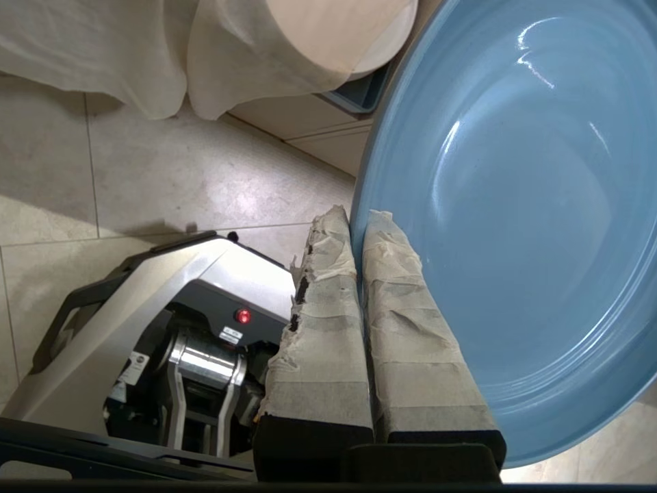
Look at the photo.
<question>How far from the camera would you say the point at column 98, row 242 is? (in metres) A rough figure will do. Use a full sentence.</question>
<answer>From where the picture was taken, the point at column 98, row 242 is about 0.95 m away.</answer>
<question>How far from the camera would you say the point at column 81, row 144 is? (in metres) A rough figure will do. Use a full sentence.</question>
<answer>From where the picture was taken, the point at column 81, row 144 is about 0.91 m away.</answer>
<question>How far from the camera would you say the light-blue plate located at column 563, row 205 is? (in metres) A rough figure will do. Use a full sentence.</question>
<answer>From where the picture was taken, the light-blue plate located at column 563, row 205 is about 0.18 m away.</answer>
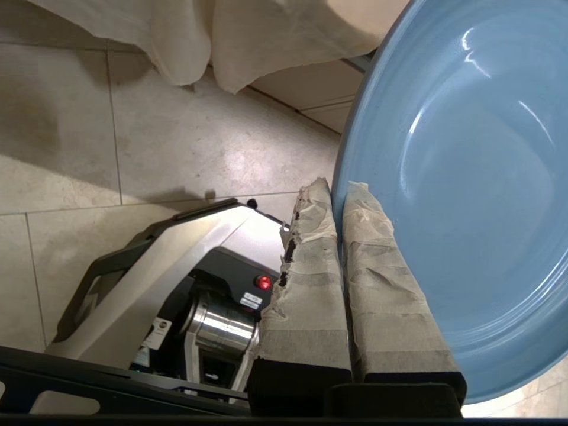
<question>How far from the camera would you say the plate located at column 516, row 178 is? (in metres) A rough figure will do. Use a full sentence.</question>
<answer>From where the picture was taken, the plate located at column 516, row 178 is about 0.17 m away.</answer>
<question>How far from the camera would you say the point at column 212, row 289 is? (in metres) A rough figure will do. Use a full sentence.</question>
<answer>From where the picture was taken, the point at column 212, row 289 is about 0.76 m away.</answer>
<question>How far from the camera would you say the point at column 61, row 291 is? (in metres) A rough figure will do. Use a full sentence.</question>
<answer>From where the picture was taken, the point at column 61, row 291 is about 0.86 m away.</answer>
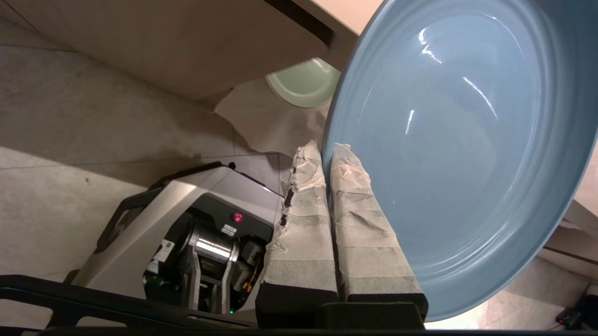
<question>How far from the camera would you say the plate located at column 458, row 154 is? (in metres) A rough figure will do. Use a full sentence.</question>
<answer>From where the picture was taken, the plate located at column 458, row 154 is about 0.18 m away.</answer>
<question>How far from the camera would you say the point at column 416, row 200 is? (in metres) A rough figure will do. Use a full sentence.</question>
<answer>From where the picture was taken, the point at column 416, row 200 is about 0.17 m away.</answer>
<question>How far from the camera would you say the point at column 561, row 16 is? (in metres) A rough figure will do. Use a full sentence.</question>
<answer>From where the picture was taken, the point at column 561, row 16 is about 0.16 m away.</answer>
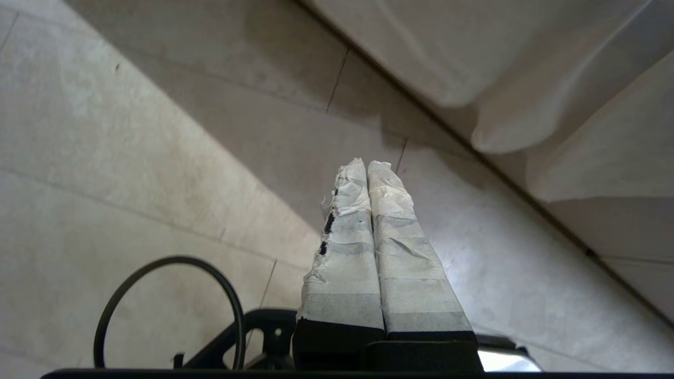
<question>How far from the camera would you say the hanging white cloth located at column 506, row 89 is? (in metres) A rough figure will do. Use a full sentence.</question>
<answer>From where the picture was taken, the hanging white cloth located at column 506, row 89 is about 0.41 m away.</answer>
<question>How far from the camera would you say the point at column 224, row 153 is? (in metres) A rough figure will do. Use a full sentence.</question>
<answer>From where the picture was taken, the point at column 224, row 153 is about 0.73 m away.</answer>
<question>How far from the camera would you say the point at column 185, row 272 is? (in metres) A rough figure will do. Use a full sentence.</question>
<answer>From where the picture was taken, the point at column 185, row 272 is about 0.70 m away.</answer>
